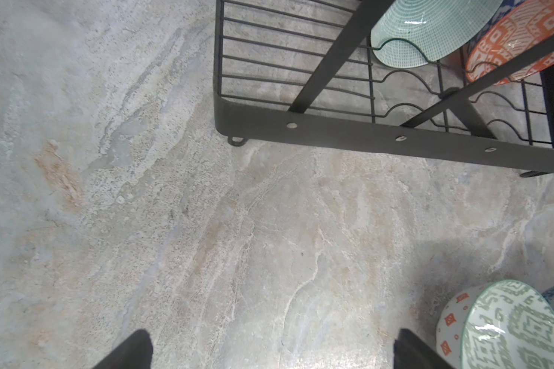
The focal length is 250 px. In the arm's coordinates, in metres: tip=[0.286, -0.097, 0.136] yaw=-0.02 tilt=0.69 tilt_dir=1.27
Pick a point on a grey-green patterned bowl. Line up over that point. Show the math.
Grey-green patterned bowl: at (447, 4)
Where the gripper would land: (237, 292)
Gap right in the image ~ 0.194 m
Gap up in the image ~ 0.253 m
Image right, in the arm's axes = (cos(yaw), sin(yaw)) = (cos(-0.02), sin(-0.02)) = (1.000, -0.020)
Image up, in the arm's axes = (-sin(yaw), cos(yaw)) = (0.020, 1.000)
Move = gap right * image right + gap up * image up = 0.194 * (1.000, -0.020) + 0.253 * (0.020, 1.000) = (0.199, 0.249) m
Target = tip + move = (0.286, -0.097) + (0.199, 0.249) = (0.485, 0.152) m
Length of the move = sqrt(0.199**2 + 0.249**2) = 0.319 m
Lined up already (within 0.02 m)? 0.319 >= 0.02, so no
